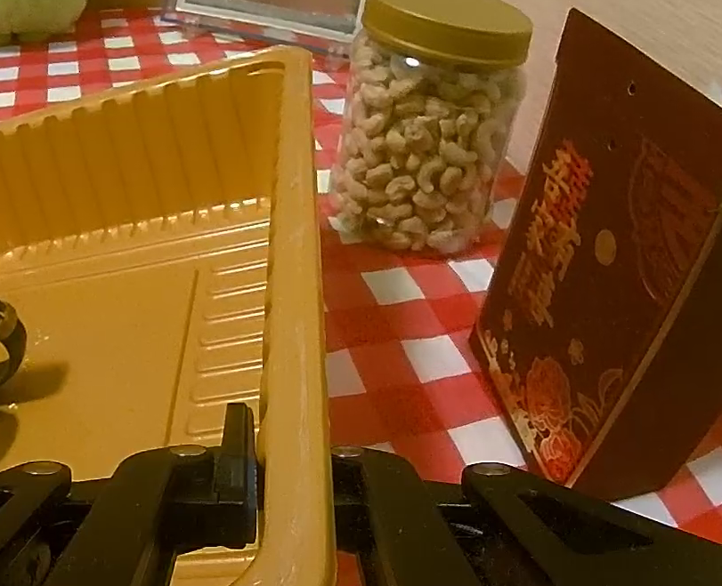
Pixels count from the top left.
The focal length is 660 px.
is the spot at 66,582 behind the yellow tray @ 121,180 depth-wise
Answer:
no
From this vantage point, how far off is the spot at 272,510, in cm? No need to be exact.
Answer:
Looks like 9 centimetres.
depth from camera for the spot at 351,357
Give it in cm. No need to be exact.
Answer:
Depth: 31 centimetres.
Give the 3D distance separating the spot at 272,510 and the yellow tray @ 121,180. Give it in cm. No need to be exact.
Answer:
Around 22 centimetres.
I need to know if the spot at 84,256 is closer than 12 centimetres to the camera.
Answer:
no
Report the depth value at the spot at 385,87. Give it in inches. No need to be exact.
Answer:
The camera is 13 inches from the spot at 385,87.
